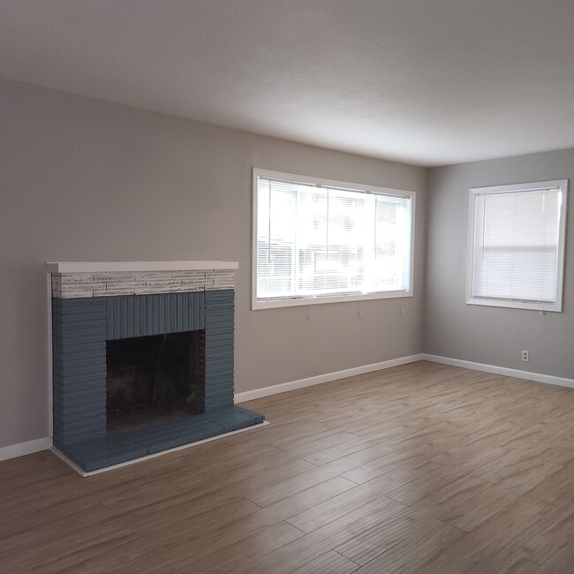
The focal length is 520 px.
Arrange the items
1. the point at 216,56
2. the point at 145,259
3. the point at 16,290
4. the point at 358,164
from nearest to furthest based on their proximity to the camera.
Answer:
the point at 216,56 → the point at 16,290 → the point at 145,259 → the point at 358,164

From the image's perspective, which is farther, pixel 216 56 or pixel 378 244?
pixel 378 244

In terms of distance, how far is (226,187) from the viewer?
460cm

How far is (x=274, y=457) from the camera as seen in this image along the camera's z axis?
3.54 m

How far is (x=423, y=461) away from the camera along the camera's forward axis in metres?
3.52

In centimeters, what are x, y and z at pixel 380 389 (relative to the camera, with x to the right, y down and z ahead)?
(95, 105, 533)

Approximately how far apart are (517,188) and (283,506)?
4.53m

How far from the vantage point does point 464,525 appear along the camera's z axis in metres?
2.67

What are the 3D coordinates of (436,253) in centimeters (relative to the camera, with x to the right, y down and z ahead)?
(191, -42, 666)

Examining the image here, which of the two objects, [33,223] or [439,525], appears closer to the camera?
[439,525]

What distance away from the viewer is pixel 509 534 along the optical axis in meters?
2.59

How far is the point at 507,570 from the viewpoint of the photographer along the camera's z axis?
2295 millimetres

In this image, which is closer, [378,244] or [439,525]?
[439,525]

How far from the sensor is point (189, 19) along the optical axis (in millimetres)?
2465

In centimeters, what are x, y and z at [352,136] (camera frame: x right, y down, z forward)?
(61, -140, 487)

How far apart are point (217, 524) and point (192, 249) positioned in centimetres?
234

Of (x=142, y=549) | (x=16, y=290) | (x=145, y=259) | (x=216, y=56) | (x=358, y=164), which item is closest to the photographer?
(x=142, y=549)

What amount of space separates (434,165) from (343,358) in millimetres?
2686

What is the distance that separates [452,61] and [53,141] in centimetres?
263

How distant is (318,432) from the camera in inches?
159

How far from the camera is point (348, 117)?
421 cm

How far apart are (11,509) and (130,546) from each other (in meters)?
0.81

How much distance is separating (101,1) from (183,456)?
2709 millimetres
